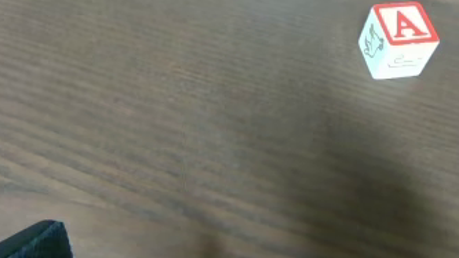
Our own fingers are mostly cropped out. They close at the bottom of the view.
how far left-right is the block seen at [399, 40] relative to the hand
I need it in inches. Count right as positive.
2.6
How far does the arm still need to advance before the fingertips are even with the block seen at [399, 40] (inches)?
5.8
